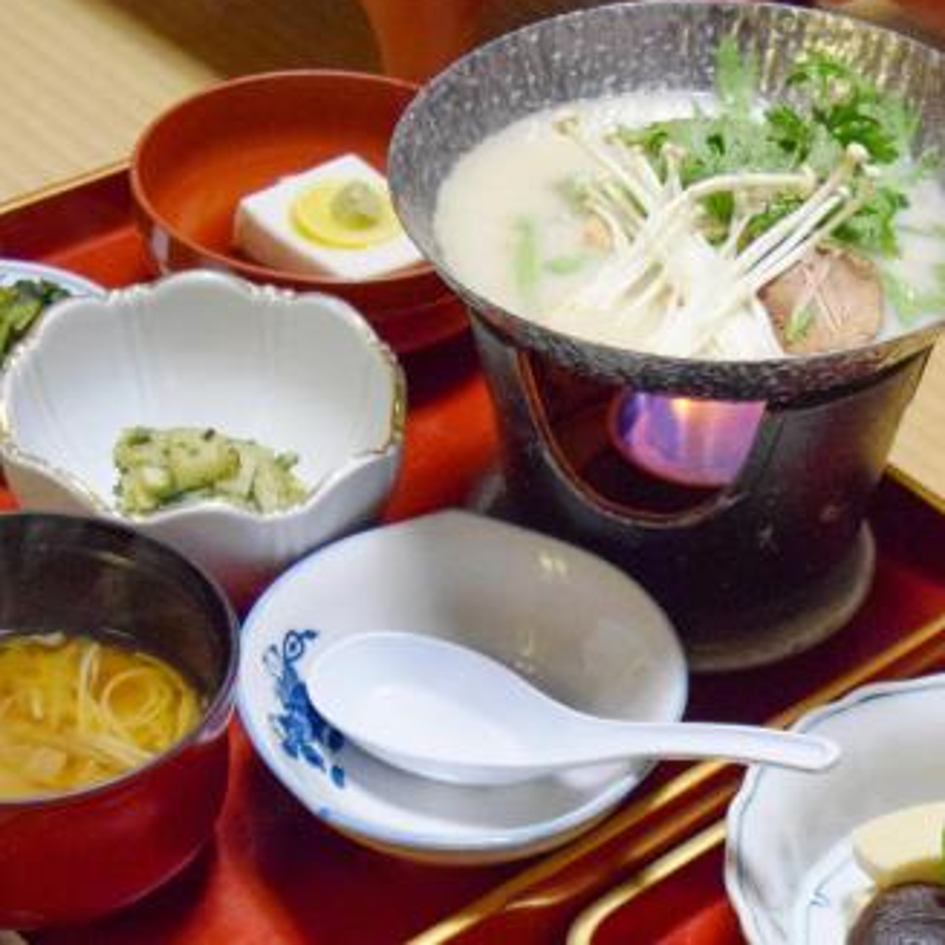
What's the depth of the white ceramic spoon at column 504, row 718 in this frame in centimetres?
73.3 cm
Is the noodle in soup at column 24, row 718 nearer than 100 cm to the camera or not? (yes/no)
Yes
Give me the depth of the white ceramic bowl at column 472, row 611. (in centimetres)
76.7 cm
